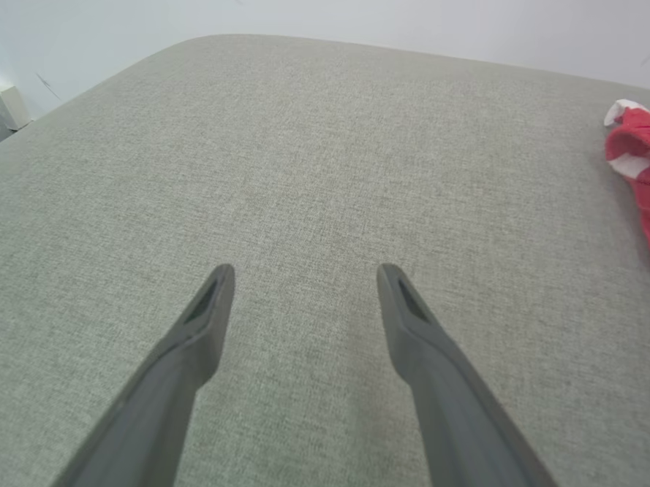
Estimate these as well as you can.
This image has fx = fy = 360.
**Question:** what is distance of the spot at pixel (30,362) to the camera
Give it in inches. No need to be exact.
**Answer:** 5in

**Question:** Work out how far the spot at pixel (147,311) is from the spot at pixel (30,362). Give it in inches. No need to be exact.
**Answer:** 2in

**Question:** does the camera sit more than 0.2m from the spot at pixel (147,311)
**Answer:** no

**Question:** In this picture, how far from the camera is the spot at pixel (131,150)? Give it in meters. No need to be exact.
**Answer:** 0.23m

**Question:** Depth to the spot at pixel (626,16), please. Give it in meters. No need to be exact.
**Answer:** 0.48m

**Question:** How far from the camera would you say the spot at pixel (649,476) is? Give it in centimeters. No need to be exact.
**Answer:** 12cm

